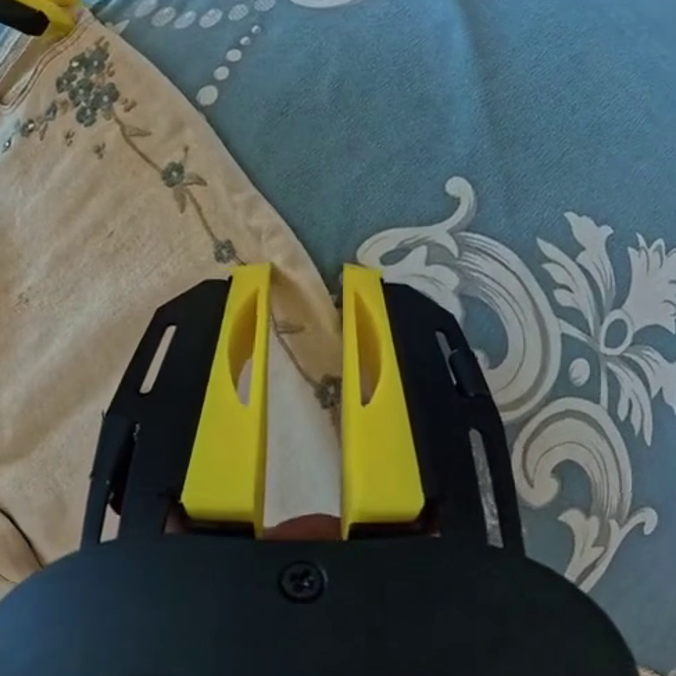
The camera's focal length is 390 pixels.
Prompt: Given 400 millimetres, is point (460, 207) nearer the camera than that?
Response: Yes.

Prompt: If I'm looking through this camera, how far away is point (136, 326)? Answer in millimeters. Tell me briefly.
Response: The distance between the lens and point (136, 326) is 201 millimetres.

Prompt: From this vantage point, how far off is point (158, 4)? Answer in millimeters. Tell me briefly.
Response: From the viewpoint of this photo, point (158, 4) is 214 millimetres away.

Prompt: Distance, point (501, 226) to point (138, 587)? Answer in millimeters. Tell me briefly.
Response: Straight-line distance, point (501, 226) to point (138, 587): 215 millimetres.

